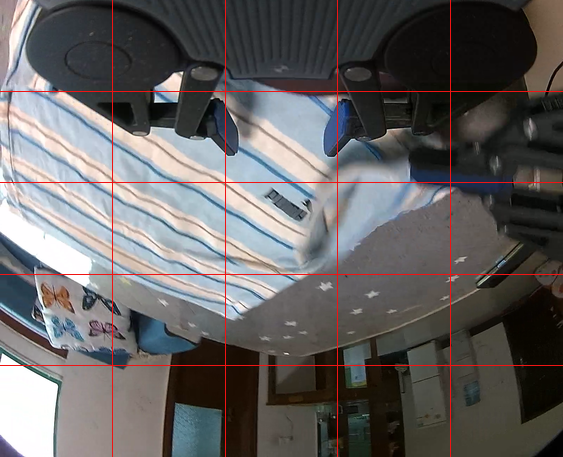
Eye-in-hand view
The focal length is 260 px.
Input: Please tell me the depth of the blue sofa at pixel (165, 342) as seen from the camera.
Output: Somewhere near 43.5 in.
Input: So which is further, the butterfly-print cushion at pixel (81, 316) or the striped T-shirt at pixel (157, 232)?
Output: The butterfly-print cushion, I'd say.
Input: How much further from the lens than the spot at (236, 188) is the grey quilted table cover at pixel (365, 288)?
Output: 5.5 in.
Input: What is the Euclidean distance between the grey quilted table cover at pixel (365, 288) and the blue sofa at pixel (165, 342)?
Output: Just about 45.5 in.
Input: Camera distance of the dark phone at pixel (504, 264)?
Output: The camera is 13.2 in from the dark phone at pixel (504, 264).
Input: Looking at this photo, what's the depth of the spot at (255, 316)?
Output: 17.6 in, roughly.
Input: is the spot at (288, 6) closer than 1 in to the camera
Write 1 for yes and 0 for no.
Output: 0
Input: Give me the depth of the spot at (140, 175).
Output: 8.6 in, roughly.
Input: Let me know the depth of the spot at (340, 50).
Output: It's 2.0 in away.
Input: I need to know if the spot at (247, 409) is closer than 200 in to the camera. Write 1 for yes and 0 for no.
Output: 1
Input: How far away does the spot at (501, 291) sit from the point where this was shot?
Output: The depth is 88.7 in.
